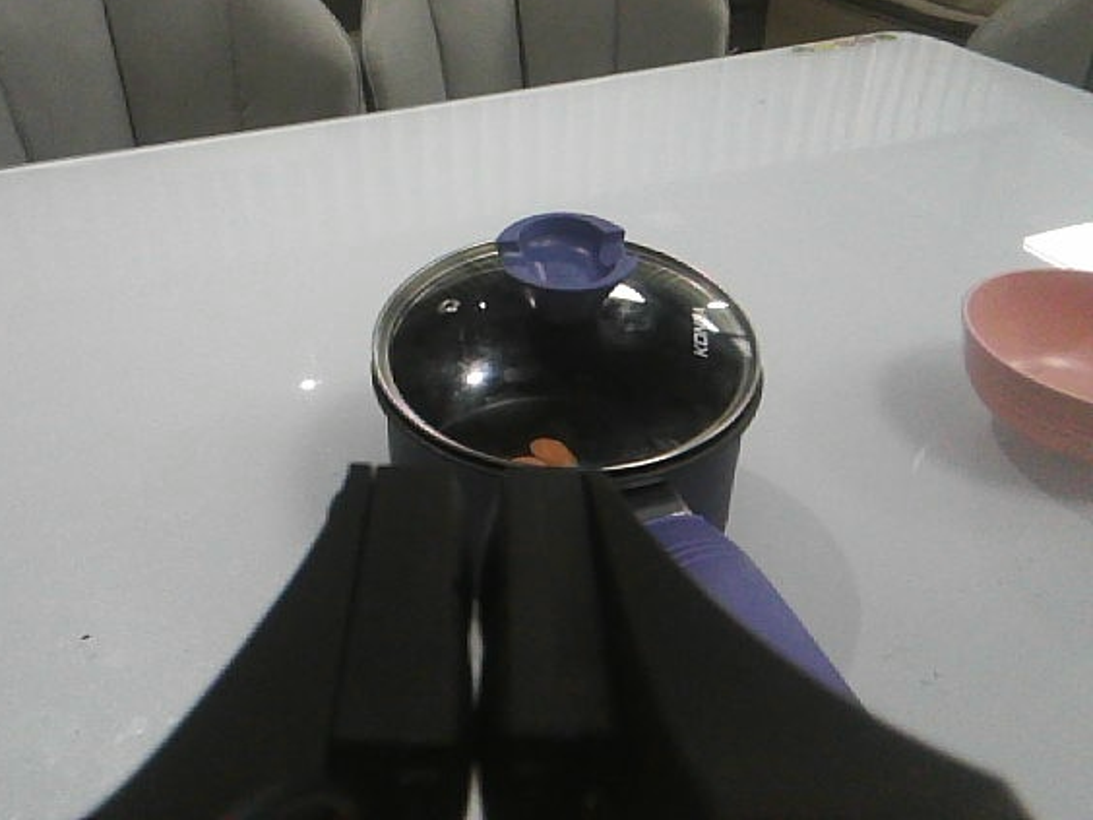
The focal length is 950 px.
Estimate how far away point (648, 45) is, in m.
1.240
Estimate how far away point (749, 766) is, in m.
0.064
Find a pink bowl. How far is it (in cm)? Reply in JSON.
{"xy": [1026, 316], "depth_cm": 54.3}
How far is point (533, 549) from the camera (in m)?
0.100
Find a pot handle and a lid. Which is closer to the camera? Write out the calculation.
Pot handle: pixel (716, 563), depth ≈ 32.5 cm
Lid: pixel (561, 334), depth ≈ 40.2 cm
Depths: 32.5 < 40.2
Closer to the camera: pot handle
